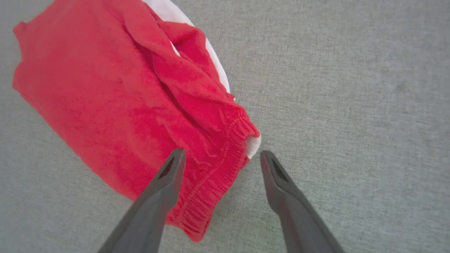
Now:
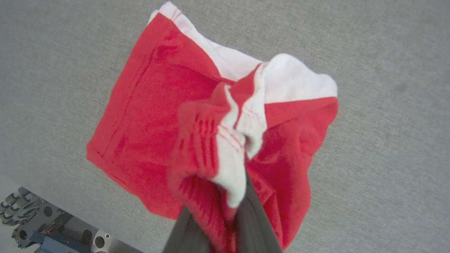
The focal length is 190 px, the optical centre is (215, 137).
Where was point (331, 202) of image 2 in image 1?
[389, 244]
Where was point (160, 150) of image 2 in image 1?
hidden
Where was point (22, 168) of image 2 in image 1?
out of view
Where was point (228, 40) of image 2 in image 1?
hidden
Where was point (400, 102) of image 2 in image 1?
[426, 100]
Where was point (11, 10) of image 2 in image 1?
[15, 98]
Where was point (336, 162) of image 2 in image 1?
[377, 189]
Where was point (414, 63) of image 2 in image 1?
[423, 56]
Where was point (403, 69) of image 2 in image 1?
[413, 65]
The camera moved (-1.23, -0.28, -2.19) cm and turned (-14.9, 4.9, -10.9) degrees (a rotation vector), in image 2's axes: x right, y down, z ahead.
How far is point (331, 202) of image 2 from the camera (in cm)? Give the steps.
Match in image 1: (389, 244)
Lens distortion: too large to triangulate
Depth by eye ~ 16.3 cm
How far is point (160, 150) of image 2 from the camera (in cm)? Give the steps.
Match in image 1: hidden, so can't triangulate
Depth by eye ~ 16.7 cm
